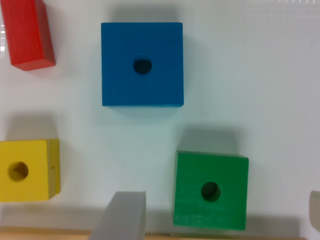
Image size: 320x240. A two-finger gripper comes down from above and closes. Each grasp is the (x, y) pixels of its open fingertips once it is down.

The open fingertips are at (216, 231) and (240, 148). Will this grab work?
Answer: Yes

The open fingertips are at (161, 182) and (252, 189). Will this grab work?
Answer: Yes

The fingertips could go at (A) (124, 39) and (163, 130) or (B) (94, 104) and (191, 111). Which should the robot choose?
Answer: B

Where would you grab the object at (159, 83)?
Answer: [[93, 68], [193, 68]]

